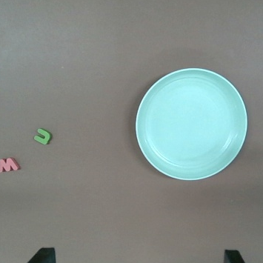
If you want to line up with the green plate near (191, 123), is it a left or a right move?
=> right
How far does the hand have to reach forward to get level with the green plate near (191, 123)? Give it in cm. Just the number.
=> 37.1
